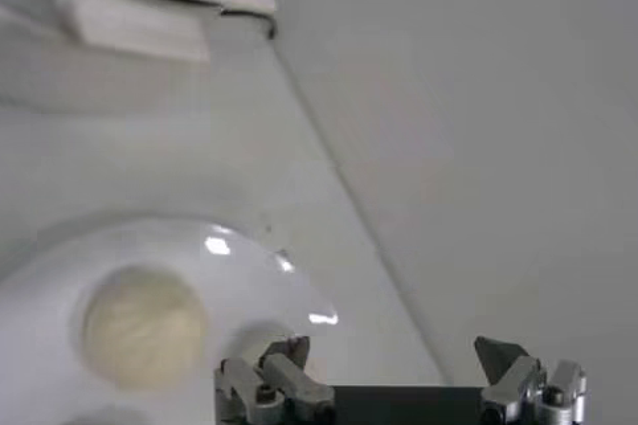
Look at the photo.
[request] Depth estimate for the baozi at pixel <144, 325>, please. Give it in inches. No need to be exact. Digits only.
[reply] 12
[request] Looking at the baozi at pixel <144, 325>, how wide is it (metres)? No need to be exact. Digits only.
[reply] 0.08
